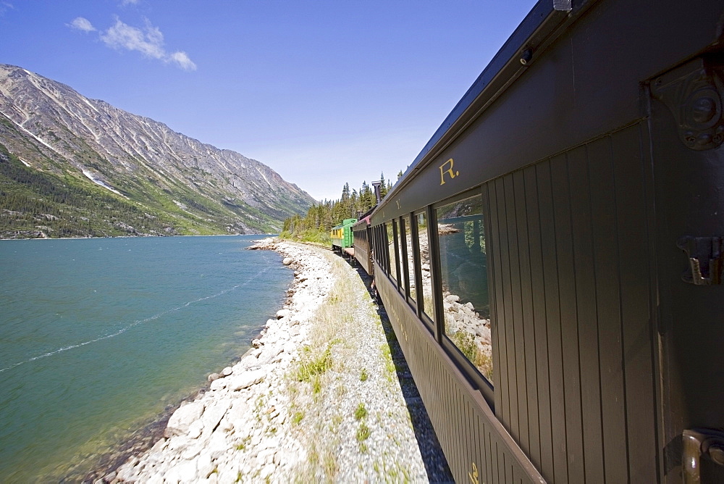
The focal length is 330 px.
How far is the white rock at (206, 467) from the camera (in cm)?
455.1
